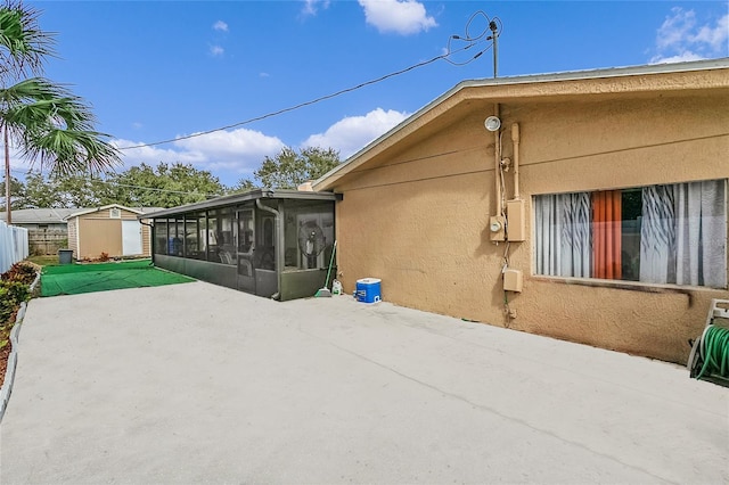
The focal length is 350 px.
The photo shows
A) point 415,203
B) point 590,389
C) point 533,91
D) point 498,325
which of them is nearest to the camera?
point 590,389

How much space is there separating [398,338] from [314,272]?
153 inches

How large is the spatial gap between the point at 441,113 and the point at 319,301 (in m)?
4.63

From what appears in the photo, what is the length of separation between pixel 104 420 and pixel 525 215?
216 inches

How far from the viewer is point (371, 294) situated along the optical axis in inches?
293

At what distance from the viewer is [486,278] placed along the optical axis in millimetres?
5738

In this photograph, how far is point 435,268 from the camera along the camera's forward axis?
652 centimetres

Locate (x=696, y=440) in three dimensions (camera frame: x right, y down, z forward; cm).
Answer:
(236, 141, 250)

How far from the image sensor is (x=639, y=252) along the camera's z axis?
4.36 m

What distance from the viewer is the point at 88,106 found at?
5.42 metres

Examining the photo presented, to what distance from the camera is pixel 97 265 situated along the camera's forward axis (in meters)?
15.8

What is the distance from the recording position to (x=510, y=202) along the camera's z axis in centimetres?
534

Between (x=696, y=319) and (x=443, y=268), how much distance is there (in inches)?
133

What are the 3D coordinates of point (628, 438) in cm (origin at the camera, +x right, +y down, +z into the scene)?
(189, 141, 252)

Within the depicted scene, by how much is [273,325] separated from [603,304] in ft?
16.0

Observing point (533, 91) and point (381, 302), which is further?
point (381, 302)

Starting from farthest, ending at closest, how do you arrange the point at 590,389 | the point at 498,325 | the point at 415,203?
the point at 415,203 > the point at 498,325 > the point at 590,389

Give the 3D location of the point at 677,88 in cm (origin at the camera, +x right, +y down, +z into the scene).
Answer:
(325, -160, 365)

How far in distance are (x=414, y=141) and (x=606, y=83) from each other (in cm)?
327

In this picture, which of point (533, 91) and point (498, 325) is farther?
point (498, 325)

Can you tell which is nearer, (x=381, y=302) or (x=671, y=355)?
(x=671, y=355)

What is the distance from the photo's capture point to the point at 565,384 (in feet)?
11.4

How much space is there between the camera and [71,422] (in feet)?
9.43
